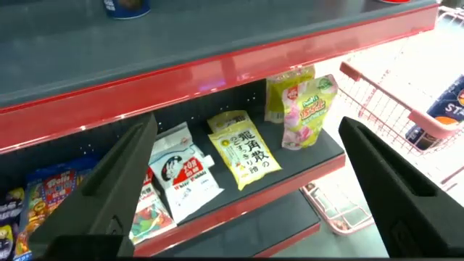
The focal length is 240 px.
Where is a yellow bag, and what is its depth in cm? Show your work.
Position in the image: (239, 143)
Edges: (225, 163), (263, 141)
Size in the image = sqrt((263 - 225)^2 + (163 - 141)^2) = 44 px
Real size: about 12.7 cm
Depth = focal length * real size / size in the image = 240 * 12.7 / 44 = 69.3 cm
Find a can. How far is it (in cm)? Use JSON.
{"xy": [445, 111], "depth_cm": 51.3}
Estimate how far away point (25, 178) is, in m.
0.615
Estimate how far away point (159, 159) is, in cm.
61.7
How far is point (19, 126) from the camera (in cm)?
22.8
